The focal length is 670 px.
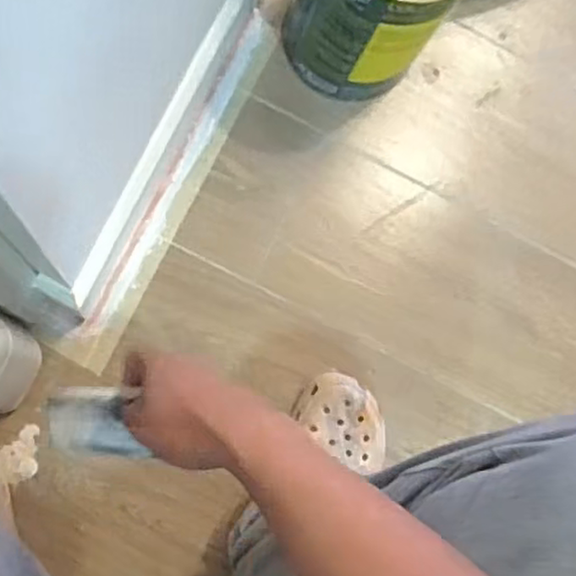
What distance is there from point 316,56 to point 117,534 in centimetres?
58.9

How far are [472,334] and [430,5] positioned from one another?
1.214ft

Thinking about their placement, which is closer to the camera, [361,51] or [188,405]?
[188,405]

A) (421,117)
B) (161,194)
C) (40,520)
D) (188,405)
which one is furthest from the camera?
(421,117)

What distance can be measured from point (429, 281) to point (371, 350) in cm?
12.0

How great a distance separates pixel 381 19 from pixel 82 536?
62.4 cm

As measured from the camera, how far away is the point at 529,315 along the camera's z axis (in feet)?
2.831

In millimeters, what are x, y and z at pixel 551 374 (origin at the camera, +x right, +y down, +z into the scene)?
(314, 109, 857)

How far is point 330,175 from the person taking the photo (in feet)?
2.767

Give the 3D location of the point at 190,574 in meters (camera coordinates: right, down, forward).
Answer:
(-0.111, 0.329, 0.724)

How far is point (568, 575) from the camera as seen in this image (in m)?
0.329

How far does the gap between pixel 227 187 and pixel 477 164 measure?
30.7 centimetres

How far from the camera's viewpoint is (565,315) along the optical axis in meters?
0.868

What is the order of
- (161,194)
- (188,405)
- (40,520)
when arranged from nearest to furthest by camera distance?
(188,405) < (40,520) < (161,194)

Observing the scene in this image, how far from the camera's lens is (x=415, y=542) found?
331 mm

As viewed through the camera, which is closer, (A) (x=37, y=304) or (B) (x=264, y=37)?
(A) (x=37, y=304)

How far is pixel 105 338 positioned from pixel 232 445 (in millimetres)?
417

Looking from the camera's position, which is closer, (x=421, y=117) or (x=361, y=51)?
(x=361, y=51)

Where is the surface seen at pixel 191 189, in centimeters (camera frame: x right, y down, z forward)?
(-11.8, -11.5, 80.4)

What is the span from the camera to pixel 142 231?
2.578ft

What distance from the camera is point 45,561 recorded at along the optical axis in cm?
69.5

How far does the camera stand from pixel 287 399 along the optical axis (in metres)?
0.780

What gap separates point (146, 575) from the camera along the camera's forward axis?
0.720 meters
